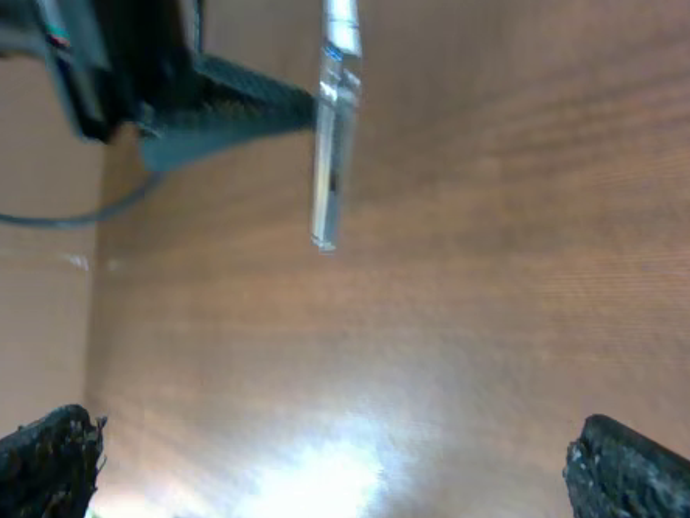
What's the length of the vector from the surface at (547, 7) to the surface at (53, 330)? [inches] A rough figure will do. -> 33 in
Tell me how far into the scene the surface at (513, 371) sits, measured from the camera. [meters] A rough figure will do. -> 0.29 m
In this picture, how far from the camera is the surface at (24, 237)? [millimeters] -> 811 mm
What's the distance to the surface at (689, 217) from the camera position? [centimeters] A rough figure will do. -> 23 cm
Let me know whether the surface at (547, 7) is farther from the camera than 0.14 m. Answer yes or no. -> yes
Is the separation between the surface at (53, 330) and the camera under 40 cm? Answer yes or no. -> no
